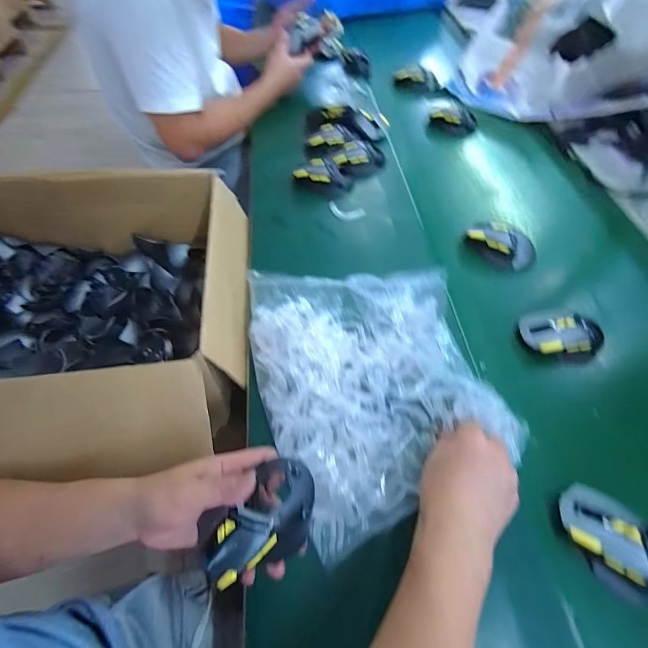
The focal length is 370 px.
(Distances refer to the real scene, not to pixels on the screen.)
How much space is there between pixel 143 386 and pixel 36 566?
17.7 cm

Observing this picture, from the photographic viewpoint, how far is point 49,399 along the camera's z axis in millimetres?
397

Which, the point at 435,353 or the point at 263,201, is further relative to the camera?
the point at 263,201

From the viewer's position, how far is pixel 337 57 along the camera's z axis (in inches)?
40.82

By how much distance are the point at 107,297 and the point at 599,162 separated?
1014 millimetres

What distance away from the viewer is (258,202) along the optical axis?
2.265 feet

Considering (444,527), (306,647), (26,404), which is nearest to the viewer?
(444,527)

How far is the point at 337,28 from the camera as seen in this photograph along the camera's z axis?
1063mm

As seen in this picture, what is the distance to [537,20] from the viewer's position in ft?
2.874

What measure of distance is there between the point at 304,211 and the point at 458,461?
490 mm

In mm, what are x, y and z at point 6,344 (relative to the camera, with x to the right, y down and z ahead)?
(-468, 30, 544)

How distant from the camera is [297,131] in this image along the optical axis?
0.831 metres

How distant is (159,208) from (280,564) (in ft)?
1.908

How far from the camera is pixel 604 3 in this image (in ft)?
2.569

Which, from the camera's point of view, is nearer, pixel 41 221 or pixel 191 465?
pixel 191 465

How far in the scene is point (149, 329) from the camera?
1.938 ft

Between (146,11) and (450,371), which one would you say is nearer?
(450,371)

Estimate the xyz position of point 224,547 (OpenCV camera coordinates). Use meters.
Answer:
(-0.080, 0.180, 0.297)

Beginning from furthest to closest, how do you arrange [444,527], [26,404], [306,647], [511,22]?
[511,22]
[26,404]
[306,647]
[444,527]

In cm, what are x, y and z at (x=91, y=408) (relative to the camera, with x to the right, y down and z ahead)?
(-25.5, 9.3, 40.4)

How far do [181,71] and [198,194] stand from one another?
291 millimetres

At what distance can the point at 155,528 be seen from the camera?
1.016ft

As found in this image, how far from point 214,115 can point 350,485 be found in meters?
0.765
